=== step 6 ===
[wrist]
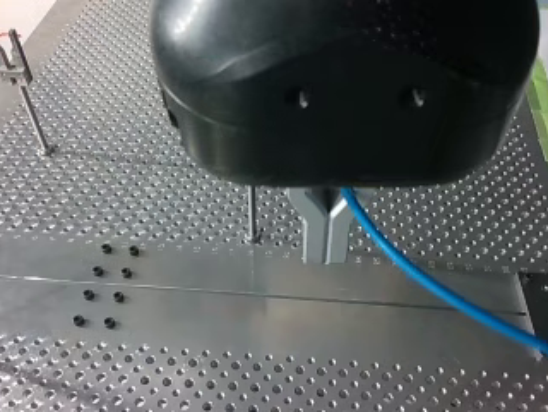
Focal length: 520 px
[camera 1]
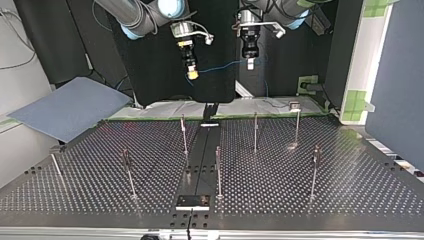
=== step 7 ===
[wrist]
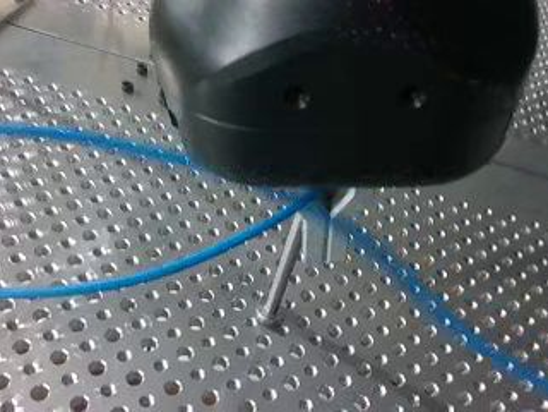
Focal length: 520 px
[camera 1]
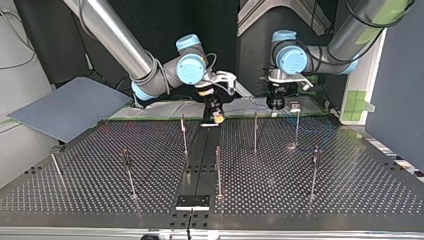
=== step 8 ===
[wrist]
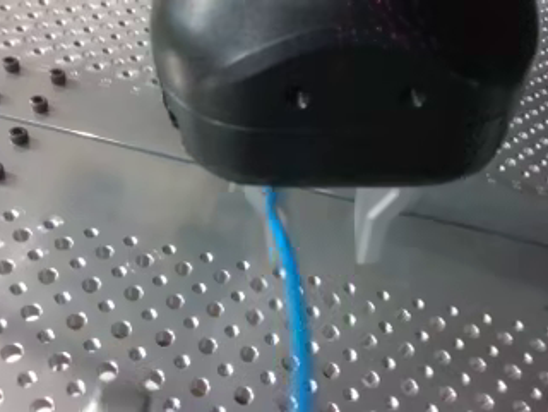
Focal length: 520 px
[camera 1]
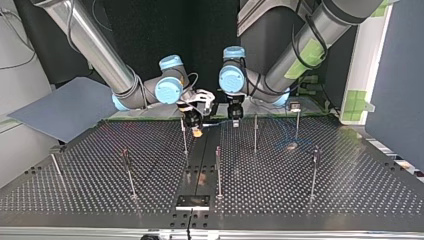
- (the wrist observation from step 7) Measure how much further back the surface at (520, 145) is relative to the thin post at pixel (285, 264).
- Something like 221 mm.
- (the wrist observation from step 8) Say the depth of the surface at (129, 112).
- 340 mm from the camera.
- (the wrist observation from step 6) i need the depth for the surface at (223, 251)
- It's about 576 mm away.
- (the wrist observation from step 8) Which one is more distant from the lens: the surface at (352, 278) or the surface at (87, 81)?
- Looks like the surface at (87, 81).
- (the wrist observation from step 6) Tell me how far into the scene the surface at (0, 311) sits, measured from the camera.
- 520 mm.
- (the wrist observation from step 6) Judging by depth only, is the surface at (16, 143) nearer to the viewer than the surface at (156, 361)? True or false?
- False.
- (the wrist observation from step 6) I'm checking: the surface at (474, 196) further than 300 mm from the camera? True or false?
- True.
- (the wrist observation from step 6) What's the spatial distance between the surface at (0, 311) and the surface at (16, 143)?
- Close to 263 mm.
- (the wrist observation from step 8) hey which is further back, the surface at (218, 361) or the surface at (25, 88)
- The surface at (25, 88), by depth.
